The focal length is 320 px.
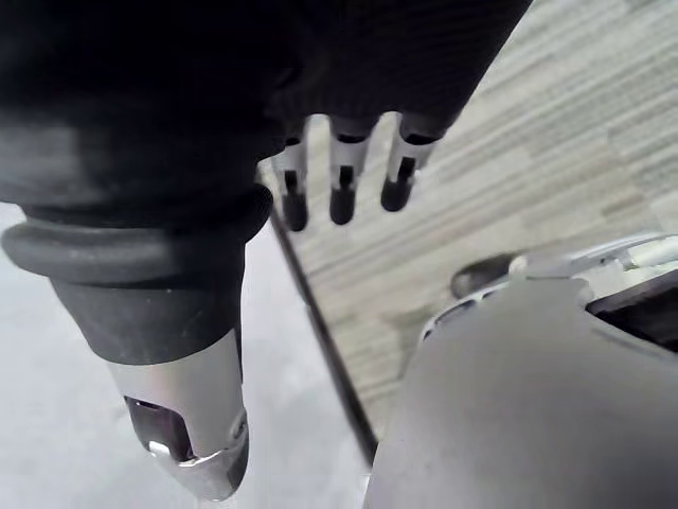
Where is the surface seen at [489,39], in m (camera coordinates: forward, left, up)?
(0.069, -0.035, 0.049)

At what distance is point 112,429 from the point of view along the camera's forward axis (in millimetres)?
258

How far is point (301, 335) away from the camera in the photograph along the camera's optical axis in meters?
0.571

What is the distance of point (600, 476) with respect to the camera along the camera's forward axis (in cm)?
8.0

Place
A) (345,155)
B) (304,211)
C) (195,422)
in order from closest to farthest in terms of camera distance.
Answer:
(195,422) → (345,155) → (304,211)

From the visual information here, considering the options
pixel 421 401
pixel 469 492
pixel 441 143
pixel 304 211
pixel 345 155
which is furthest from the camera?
pixel 441 143

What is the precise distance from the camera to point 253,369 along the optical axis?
0.430m

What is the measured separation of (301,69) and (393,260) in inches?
21.96

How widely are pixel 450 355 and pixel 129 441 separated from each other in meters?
0.274

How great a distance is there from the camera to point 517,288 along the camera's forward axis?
0.514ft

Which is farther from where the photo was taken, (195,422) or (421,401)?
(421,401)

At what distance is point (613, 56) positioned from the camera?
0.482 meters

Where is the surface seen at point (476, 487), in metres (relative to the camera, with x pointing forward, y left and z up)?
(0.094, -0.043, -0.065)

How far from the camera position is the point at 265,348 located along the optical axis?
469 mm

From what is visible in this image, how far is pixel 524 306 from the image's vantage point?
140 mm

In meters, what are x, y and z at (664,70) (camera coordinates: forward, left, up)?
(0.452, -0.490, 0.288)

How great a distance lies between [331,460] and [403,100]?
530 millimetres

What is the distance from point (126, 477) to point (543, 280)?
324 mm

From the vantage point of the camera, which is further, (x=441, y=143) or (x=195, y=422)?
(x=441, y=143)

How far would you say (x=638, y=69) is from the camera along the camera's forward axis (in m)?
0.467

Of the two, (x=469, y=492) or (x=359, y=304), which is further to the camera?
(x=359, y=304)

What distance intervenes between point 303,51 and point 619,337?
0.424 feet

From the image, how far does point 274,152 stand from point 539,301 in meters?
0.132
